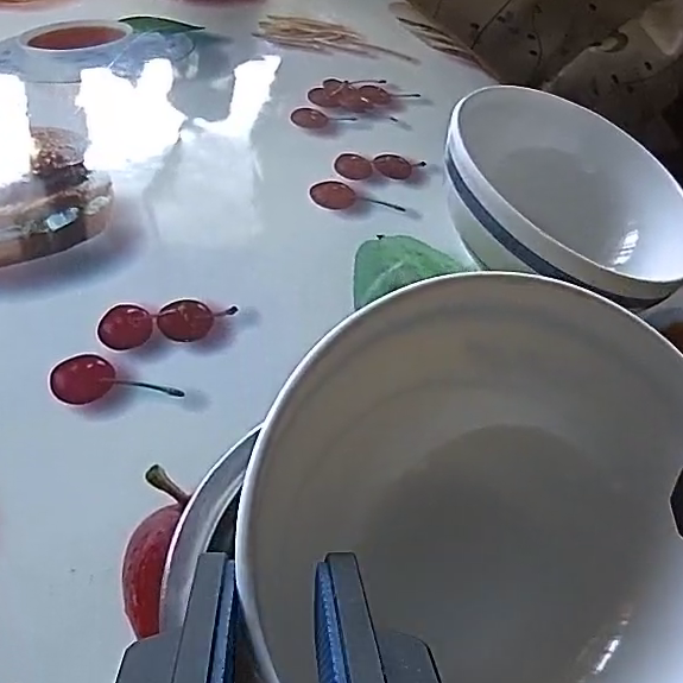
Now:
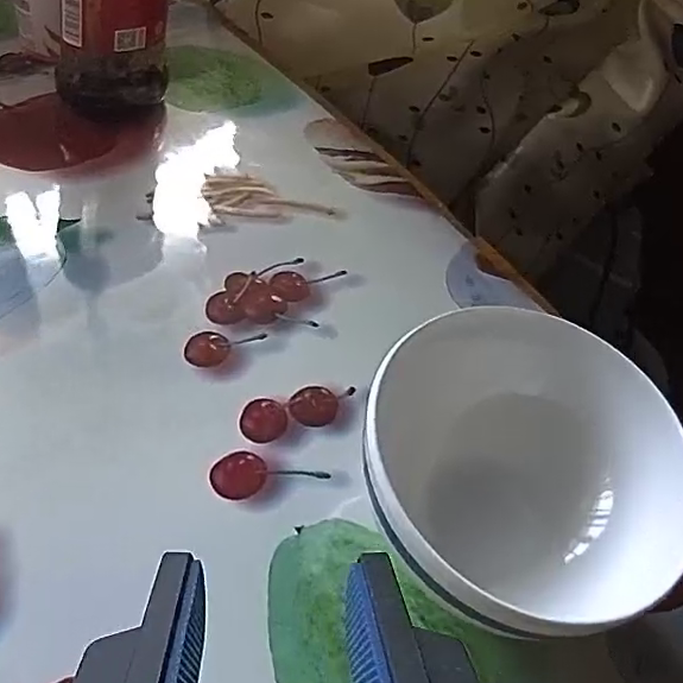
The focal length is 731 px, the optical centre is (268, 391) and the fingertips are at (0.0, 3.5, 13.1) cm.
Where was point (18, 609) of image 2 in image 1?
[144, 251]
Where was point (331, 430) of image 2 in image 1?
[407, 183]
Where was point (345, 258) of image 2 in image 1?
[418, 87]
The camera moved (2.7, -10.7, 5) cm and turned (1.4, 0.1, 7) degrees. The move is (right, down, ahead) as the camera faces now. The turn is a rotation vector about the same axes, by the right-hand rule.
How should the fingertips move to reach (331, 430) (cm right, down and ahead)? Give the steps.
Same point in image 1: (407, 183)
Lens distortion: small
Corrected for the turn = (407, 183) rotated by (-1.4, -0.1, -7) degrees = (380, 187)
Shift in y = 187 - 430 = -243 px
Pixels from centre = 187 - 391 = -204 px
Depth = (focal length · move down - pixels from centre · move ahead) / shift = (731 · (-10.7) - (-204) · 5) / (-243) = (-7821.7 - (-1020)) / (-243) = -6801.7 / (-243) = 28.0 cm
Right of the camera = (x - centre x) · depth / focal length = (331 - 268) · 28.0 / 731 = 2.4 cm
Down from the camera = (y - centre y) · depth / focal length = (430 - 391) · 28.0 / 731 = 1.5 cm
From the fingertips = (right, down, depth) - fingertips = (2.4, 1.5, 28.0) - (0.0, 3.5, 13.1) = (2.4, -2.0, 14.9) cm
Between the fingers? no
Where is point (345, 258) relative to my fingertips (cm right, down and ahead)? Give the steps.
Same point in image 1: (418, 87)
Lens distortion: too large to triangulate
Estimated depth ≈ 32.9 cm
Right of the camera = (x - centre x) · depth / focal length = (345 - 268) · 32.9 / 731 = 3.5 cm
Down from the camera = (y - centre y) · depth / focal length = (258 - 391) · 32.9 / 731 = -6.0 cm
From the fingertips = (right, down, depth) - fingertips = (3.5, -6.0, 32.9) - (0.0, 3.5, 13.1) = (3.5, -9.5, 19.8) cm
Between the fingers? no
